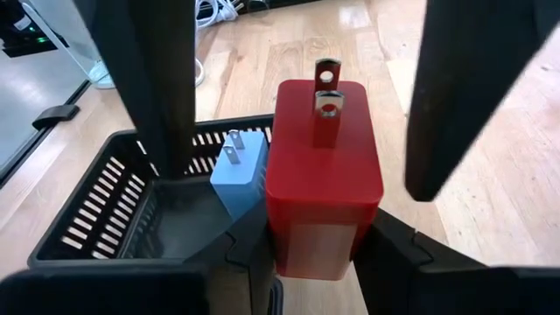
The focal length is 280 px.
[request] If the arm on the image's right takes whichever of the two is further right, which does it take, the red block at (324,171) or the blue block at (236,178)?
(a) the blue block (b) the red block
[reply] (b) the red block
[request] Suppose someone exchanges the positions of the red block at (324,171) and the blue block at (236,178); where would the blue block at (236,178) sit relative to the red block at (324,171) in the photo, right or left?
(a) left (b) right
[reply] (b) right
